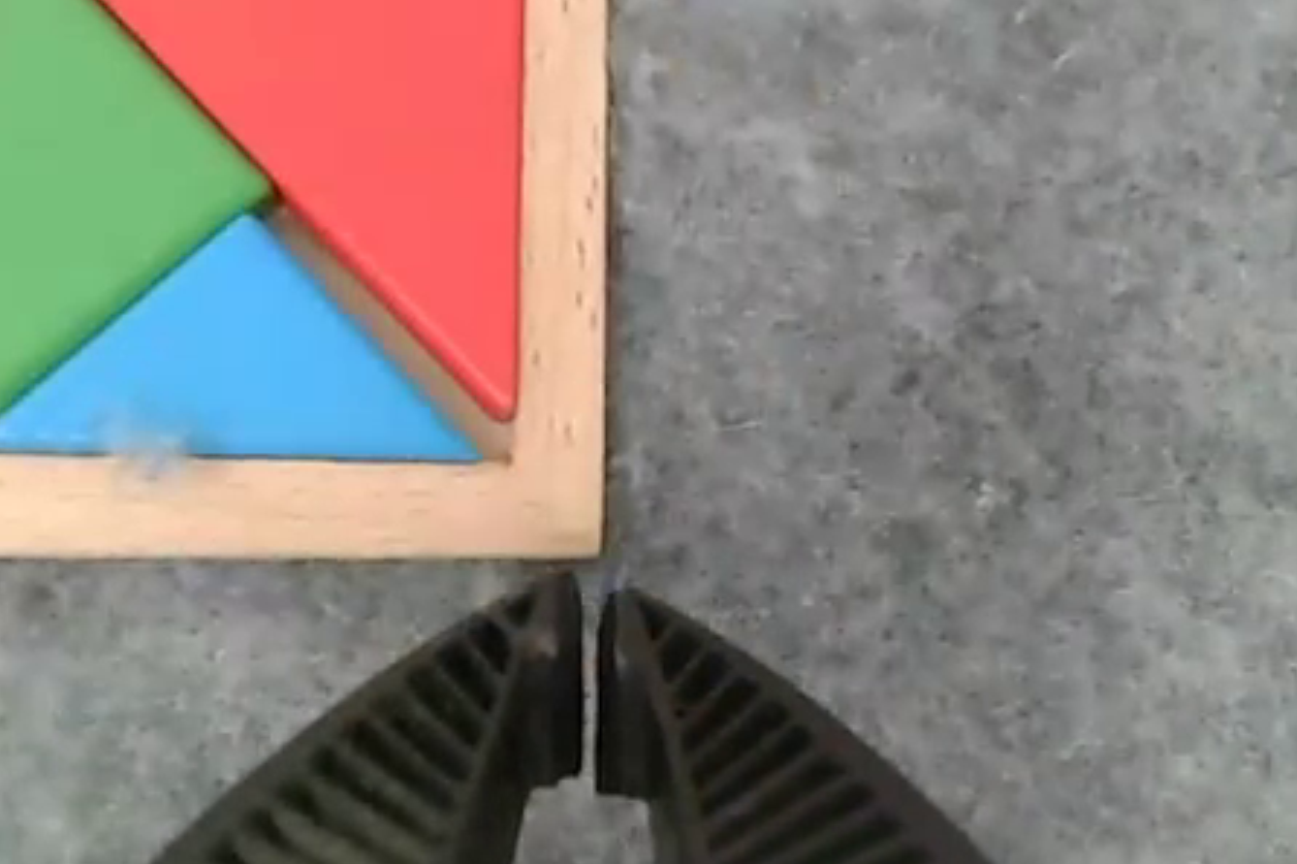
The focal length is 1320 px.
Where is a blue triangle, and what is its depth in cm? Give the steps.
Pixel: (234, 362)
Endpoints: (225, 456), (230, 223)
Size in pixels = sqrt((230 - 225)**2 + (456 - 223)**2) = 233 px
Real size ~ 2.4 cm
Depth = focal length * real size / size in pixels = 1320 * 2.4 / 233 = 13.6 cm
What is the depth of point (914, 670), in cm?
14.4
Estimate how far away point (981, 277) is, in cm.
15.2
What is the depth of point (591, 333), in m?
0.142
